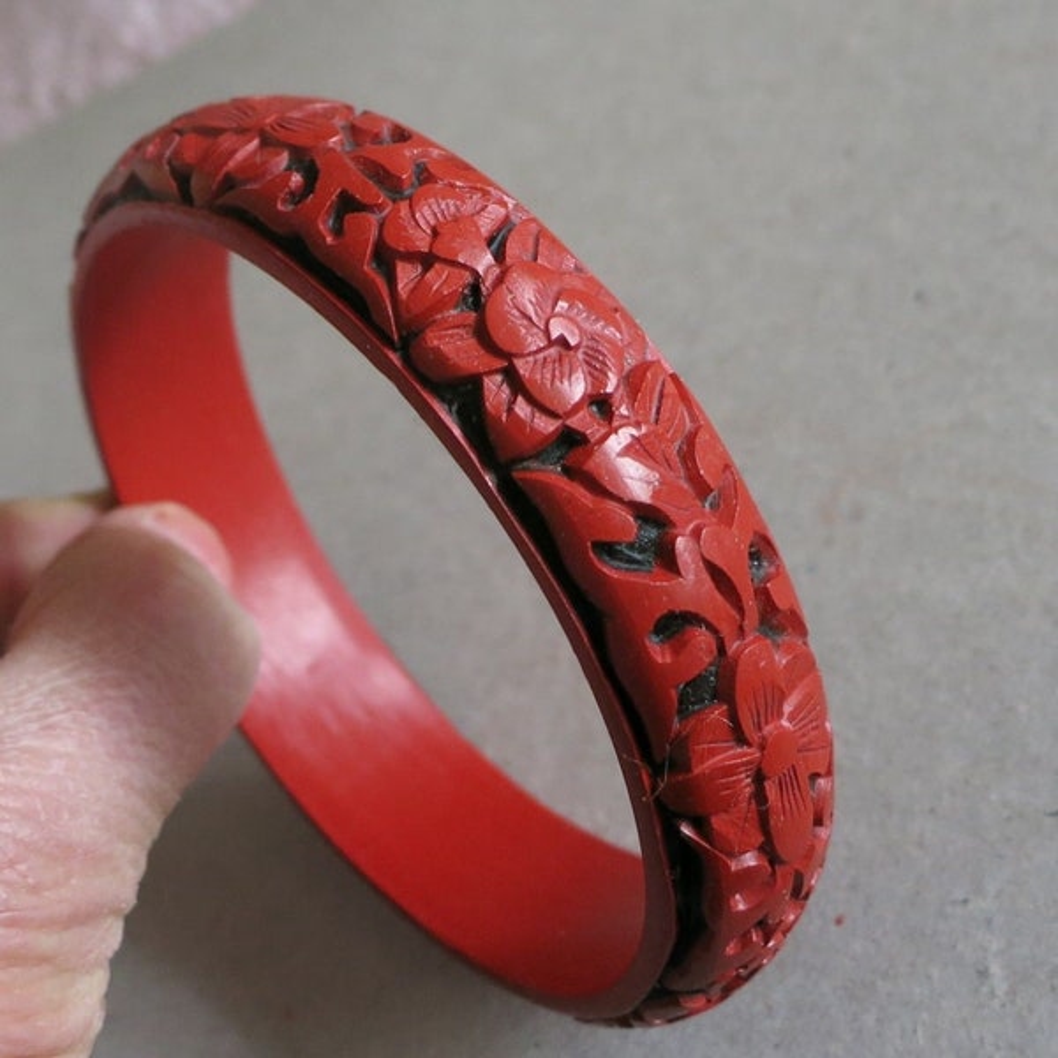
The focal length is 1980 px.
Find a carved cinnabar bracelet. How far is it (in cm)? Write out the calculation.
Position in the image: (561, 506)
Endpoints: (194, 111), (745, 979)
Apparent size = sqrt((745 - 194)^2 + (979 - 111)^2) = 1028 px
Actual size: about 7.6 cm
Depth = focal length * actual size / apparent size = 1980 * 7.6 / 1028 = 14.6 cm
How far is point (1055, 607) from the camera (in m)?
0.181
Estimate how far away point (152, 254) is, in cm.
18.0
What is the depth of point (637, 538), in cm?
13.9
